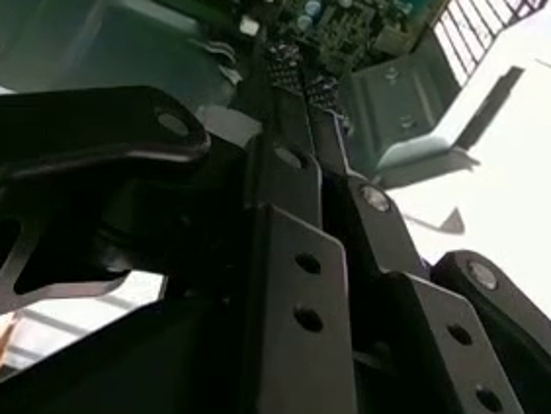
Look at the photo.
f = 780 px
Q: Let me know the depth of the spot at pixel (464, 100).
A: Its depth is about 281 mm.
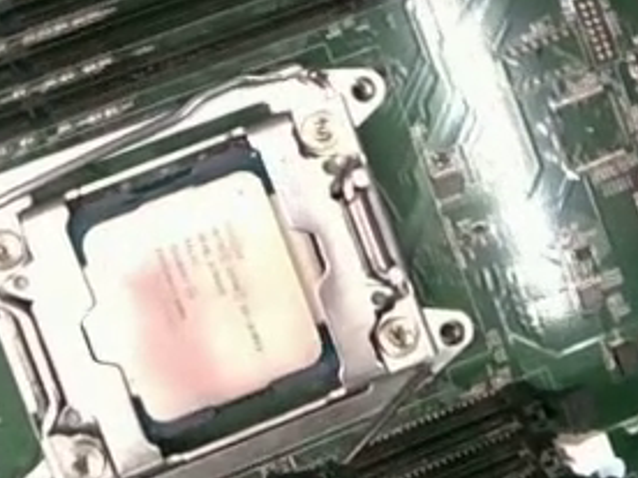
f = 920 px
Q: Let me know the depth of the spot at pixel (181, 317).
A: Its depth is about 186 mm.
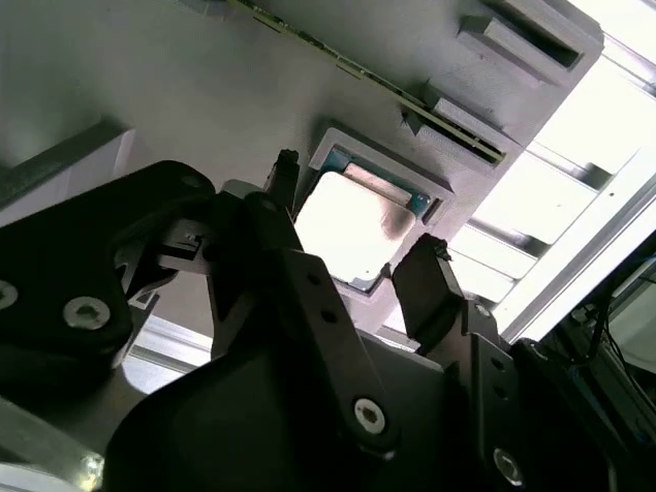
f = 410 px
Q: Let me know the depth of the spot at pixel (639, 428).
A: Its depth is about 815 mm.
